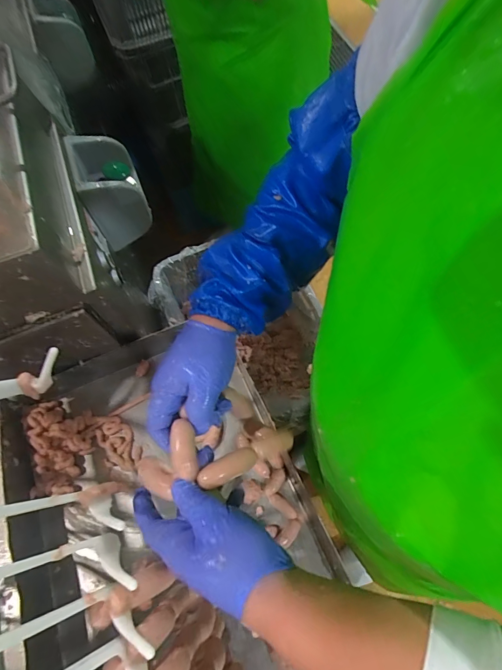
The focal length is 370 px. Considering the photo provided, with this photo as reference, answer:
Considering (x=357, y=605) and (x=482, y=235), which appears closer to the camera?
(x=482, y=235)

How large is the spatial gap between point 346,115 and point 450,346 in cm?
20.8

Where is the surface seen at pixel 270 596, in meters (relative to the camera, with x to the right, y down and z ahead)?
(0.014, 0.181, 0.256)

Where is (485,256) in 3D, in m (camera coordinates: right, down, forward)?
(0.105, -0.035, 0.163)

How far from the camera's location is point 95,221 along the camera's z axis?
0.667m

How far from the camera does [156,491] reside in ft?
1.107

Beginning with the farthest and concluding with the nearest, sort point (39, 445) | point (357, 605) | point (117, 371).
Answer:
point (117, 371) > point (39, 445) > point (357, 605)

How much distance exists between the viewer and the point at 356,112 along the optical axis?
280mm

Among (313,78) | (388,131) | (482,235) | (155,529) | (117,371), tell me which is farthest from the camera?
(313,78)

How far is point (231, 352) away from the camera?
0.346m

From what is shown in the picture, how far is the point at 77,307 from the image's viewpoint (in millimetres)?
527

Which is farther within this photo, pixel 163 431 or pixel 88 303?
pixel 88 303

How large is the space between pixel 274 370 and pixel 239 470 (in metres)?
0.748

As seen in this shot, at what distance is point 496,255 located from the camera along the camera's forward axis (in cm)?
15.8

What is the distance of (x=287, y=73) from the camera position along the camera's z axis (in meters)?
0.751

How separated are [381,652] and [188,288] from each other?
3.148ft

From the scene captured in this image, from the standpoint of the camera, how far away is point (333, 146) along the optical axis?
11.86 inches

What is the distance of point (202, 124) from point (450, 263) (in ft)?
2.923

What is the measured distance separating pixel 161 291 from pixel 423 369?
83.1 cm

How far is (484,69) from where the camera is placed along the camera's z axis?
0.155 metres

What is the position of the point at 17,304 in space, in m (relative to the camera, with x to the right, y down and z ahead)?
(-0.309, -0.040, 0.483)

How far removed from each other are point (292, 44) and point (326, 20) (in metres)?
0.115

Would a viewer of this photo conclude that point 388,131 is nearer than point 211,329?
Yes
